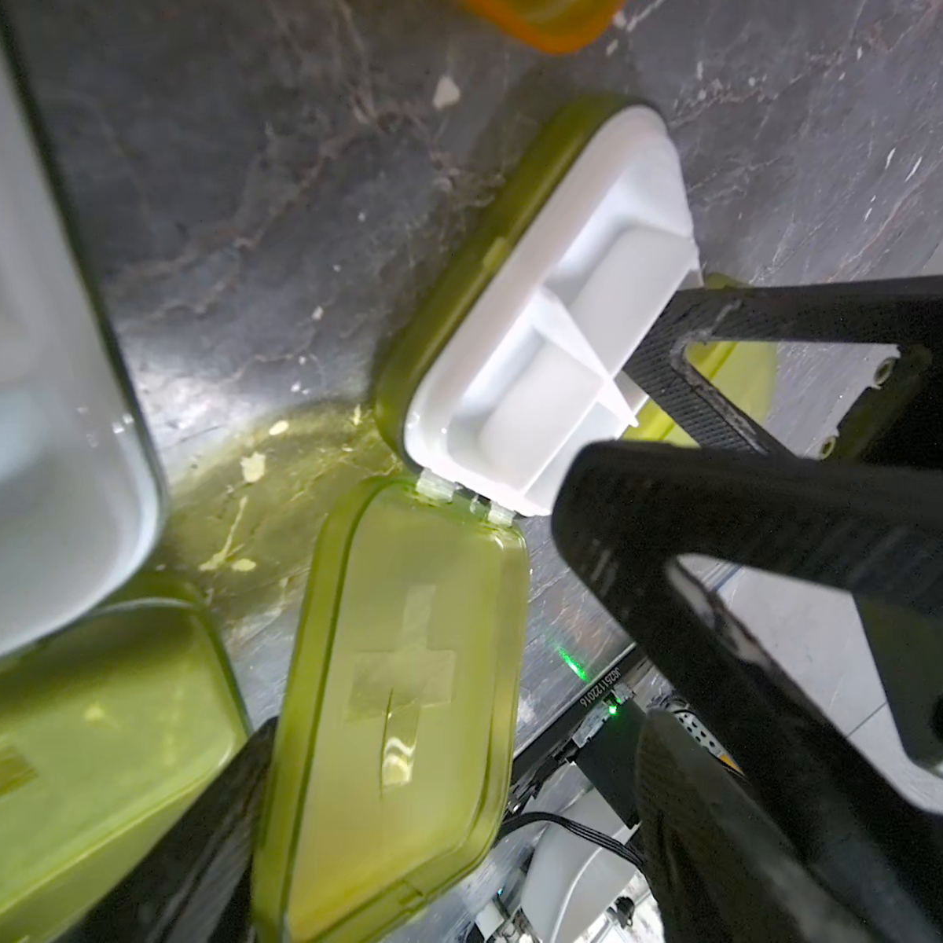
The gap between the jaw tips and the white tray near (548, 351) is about 7.0 centimetres.
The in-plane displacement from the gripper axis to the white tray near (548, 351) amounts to 1.5 centimetres right and 5.9 centimetres up.
